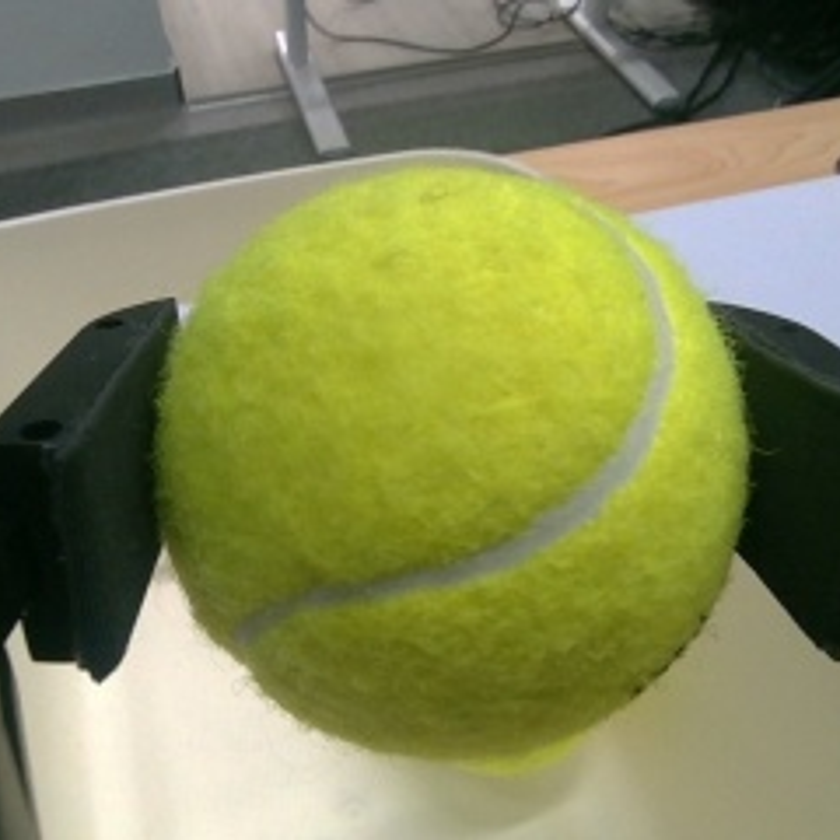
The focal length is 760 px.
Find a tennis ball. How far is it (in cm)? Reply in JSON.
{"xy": [453, 446], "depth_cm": 5.5}
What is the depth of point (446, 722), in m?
0.065
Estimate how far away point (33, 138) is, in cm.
157.0
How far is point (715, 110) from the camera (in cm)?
169.1
